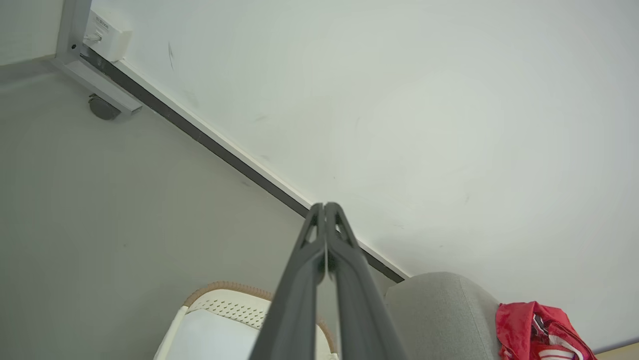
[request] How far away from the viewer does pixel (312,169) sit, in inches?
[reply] 29
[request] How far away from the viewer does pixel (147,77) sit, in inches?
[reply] 25
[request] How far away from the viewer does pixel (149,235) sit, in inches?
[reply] 19
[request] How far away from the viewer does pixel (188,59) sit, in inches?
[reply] 24
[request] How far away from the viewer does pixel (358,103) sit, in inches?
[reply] 24
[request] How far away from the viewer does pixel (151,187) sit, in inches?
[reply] 22
